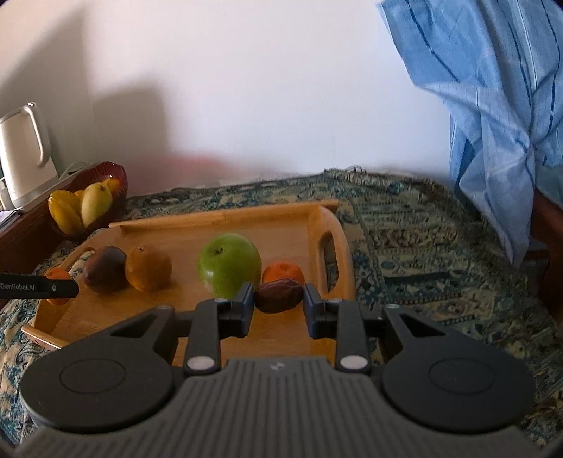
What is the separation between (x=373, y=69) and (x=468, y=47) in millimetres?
229

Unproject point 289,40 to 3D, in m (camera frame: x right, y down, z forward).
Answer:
(0.024, -0.403, 0.474)

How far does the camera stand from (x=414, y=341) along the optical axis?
6.1cm

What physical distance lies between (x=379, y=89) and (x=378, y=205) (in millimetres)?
306

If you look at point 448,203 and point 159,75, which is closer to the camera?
point 448,203

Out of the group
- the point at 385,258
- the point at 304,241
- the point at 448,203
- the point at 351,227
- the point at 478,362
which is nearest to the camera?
the point at 478,362

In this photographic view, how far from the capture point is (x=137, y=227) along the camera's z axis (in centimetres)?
38.5

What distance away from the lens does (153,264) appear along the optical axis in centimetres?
24.3

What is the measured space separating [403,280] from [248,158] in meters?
0.486

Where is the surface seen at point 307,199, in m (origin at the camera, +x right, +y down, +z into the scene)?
(0.048, -0.041, 0.435)

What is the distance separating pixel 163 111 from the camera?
582mm

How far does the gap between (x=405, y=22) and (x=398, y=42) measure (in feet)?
0.199

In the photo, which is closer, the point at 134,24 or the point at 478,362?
the point at 478,362

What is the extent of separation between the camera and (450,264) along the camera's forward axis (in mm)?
247

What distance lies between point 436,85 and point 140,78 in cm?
67.7

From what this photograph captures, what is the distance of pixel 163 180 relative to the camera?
674 millimetres

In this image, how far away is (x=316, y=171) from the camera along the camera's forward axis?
2.041 feet

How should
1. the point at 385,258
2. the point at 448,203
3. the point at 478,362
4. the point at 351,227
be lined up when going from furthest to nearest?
the point at 448,203, the point at 351,227, the point at 385,258, the point at 478,362

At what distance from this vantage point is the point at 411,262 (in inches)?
10.20

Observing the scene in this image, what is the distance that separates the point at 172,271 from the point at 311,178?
34.5 centimetres

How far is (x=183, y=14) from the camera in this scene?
450 mm

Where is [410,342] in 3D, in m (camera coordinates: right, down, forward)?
(0.037, 0.033, 0.062)
